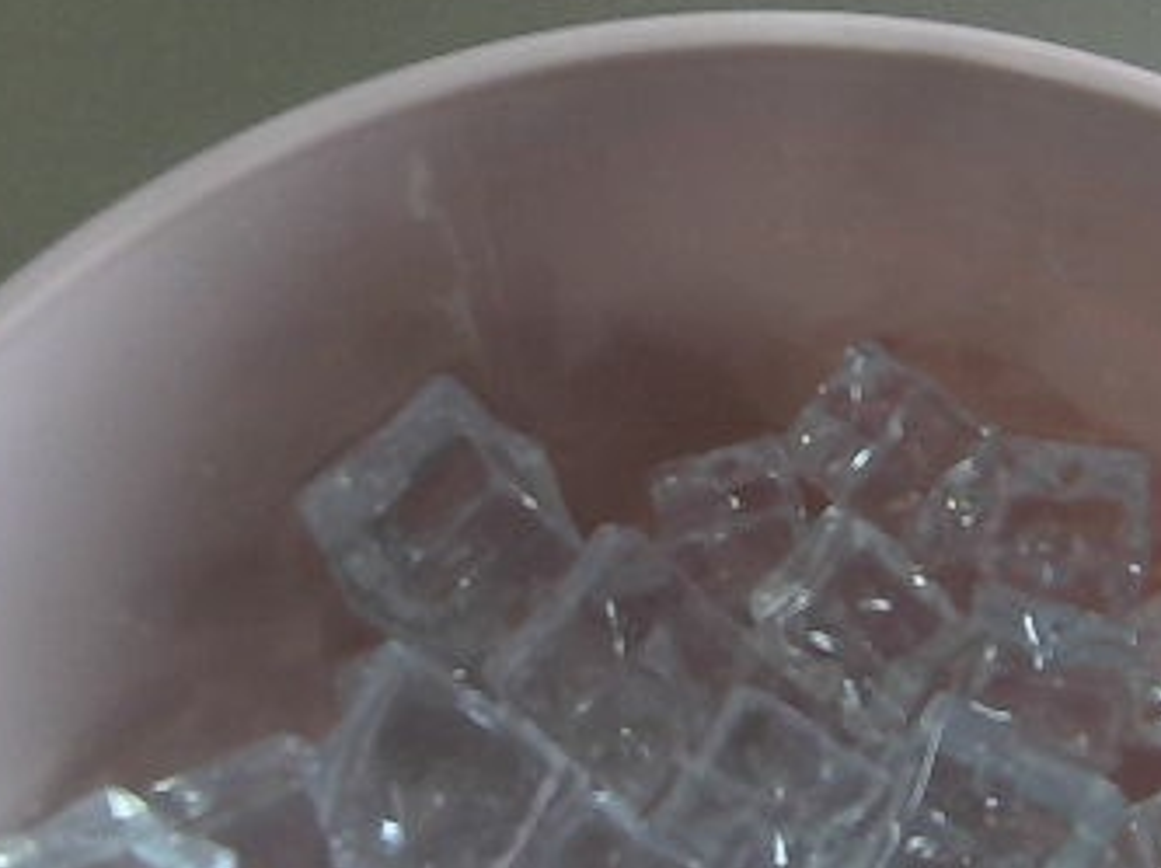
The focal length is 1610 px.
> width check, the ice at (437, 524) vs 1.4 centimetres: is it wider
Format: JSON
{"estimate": true}
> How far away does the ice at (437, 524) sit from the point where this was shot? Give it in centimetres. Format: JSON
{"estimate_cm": 18.7}
